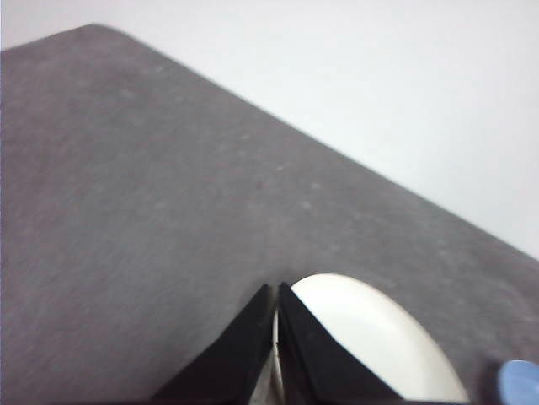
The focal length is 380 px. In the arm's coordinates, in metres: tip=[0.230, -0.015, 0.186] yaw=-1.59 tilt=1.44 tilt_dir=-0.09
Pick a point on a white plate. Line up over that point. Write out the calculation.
White plate: pixel (370, 342)
Spot straight below the gripper: below the image
Gap right in the image: about 0.187 m
Gap up in the image: about 0.174 m
Image right, in the arm's axes = (cos(yaw), sin(yaw)) = (cos(-1.59), sin(-1.59)) = (-0.019, -1.000)
Image up, in the arm's axes = (-sin(yaw), cos(yaw)) = (1.000, -0.019)
Move = gap right * image right + gap up * image up = 0.187 * (-0.019, -1.000) + 0.174 * (1.000, -0.019) = (0.170, -0.190) m
Target = tip + move = (0.230, -0.015) + (0.170, -0.190) = (0.400, -0.205) m
Distance to move = sqrt(0.170^2 + (-0.190)^2) = 0.255 m
Lined up already (within 0.02 m)? 0.255 >= 0.02, so no
